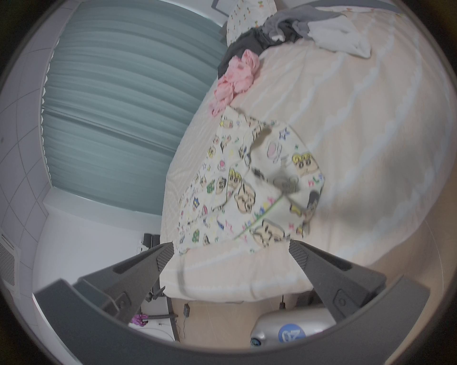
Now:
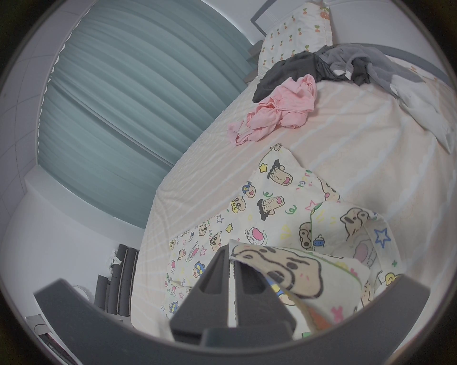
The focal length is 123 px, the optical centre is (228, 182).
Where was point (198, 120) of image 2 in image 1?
[189, 106]
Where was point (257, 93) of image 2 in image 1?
[219, 73]
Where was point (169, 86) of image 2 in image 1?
[155, 83]
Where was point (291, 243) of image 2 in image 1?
[236, 159]
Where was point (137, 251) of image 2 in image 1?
[160, 236]
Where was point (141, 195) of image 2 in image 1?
[154, 184]
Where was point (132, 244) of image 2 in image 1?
[156, 231]
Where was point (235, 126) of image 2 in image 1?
[213, 102]
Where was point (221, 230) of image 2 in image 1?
[205, 172]
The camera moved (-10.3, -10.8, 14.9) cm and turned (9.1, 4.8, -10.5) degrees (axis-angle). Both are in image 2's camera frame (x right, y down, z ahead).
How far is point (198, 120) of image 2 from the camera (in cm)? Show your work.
Match in image 1: (189, 106)
Lens distortion: too large to triangulate
Estimated depth: about 127.4 cm
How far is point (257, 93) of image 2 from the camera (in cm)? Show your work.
Match in image 1: (219, 73)
Lens distortion: too large to triangulate
Estimated depth: about 39.1 cm
